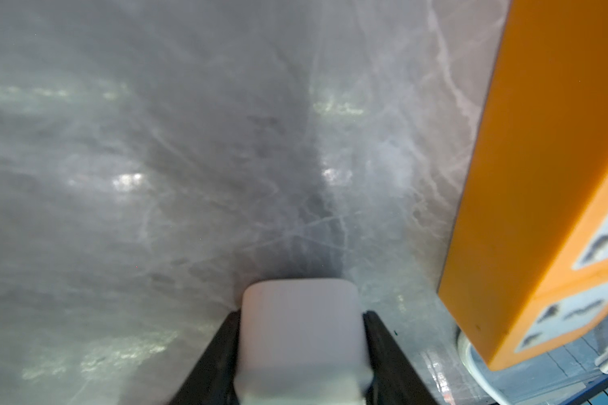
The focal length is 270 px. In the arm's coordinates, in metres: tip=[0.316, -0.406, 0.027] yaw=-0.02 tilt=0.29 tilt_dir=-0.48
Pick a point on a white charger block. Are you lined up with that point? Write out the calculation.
White charger block: at (303, 374)
Where the gripper would land: (304, 326)
Error right in the picture ≈ -0.005 m
Error up in the picture ≈ 0.012 m (measured parallel to the ground, though from here the point appears below the landing spot)
Picture right, in the arm's axes = (cos(yaw), sin(yaw)) = (cos(-0.02), sin(-0.02)) = (1.000, -0.020)
Picture up, in the arm's axes = (-sin(yaw), cos(yaw)) = (0.020, 1.000)
Move = error right × picture right + error up × picture up = -0.005 × (1.000, -0.020) + 0.012 × (0.020, 1.000) = (-0.005, 0.012) m
Target = tip + move = (0.316, -0.406) + (-0.005, 0.012) = (0.311, -0.394) m
Length of the move = √((-0.005)² + 0.012²) = 0.013 m
Lined up (within 0.02 m)? 0.013 < 0.02, so yes
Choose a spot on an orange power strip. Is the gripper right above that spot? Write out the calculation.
Orange power strip: at (580, 202)
Where the gripper would land: (304, 326)
Error right in the picture ≈ 0.054 m
Error up in the picture ≈ 0.058 m
Picture right, in the arm's axes = (cos(yaw), sin(yaw)) = (cos(-0.02), sin(-0.02)) = (1.000, -0.020)
Picture up, in the arm's axes = (-sin(yaw), cos(yaw)) = (0.020, 1.000)
Move = error right × picture right + error up × picture up = 0.054 × (1.000, -0.020) + 0.058 × (0.020, 1.000) = (0.055, 0.057) m
Target = tip + move = (0.316, -0.406) + (0.055, 0.057) = (0.371, -0.349) m
Length of the move = √(0.055² + 0.057²) = 0.079 m
Lined up (within 0.02 m)? 0.079 ≥ 0.02, so no
